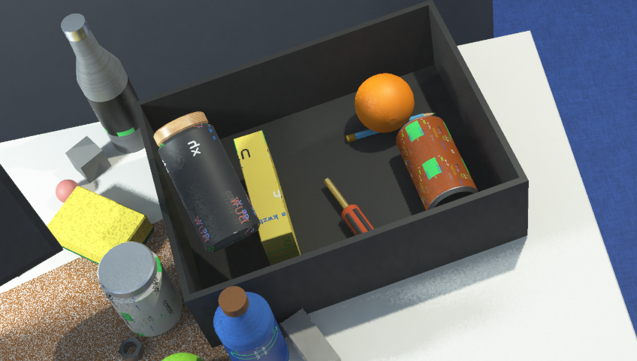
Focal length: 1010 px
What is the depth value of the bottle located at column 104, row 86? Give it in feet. 4.2
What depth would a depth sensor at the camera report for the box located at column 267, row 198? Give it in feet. 3.9
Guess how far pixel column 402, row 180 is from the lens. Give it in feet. 4.2
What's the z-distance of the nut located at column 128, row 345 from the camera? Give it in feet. 4.0
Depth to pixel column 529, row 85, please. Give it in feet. 4.4
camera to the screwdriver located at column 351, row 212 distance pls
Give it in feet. 4.1
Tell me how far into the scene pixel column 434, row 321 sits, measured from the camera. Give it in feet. 3.8
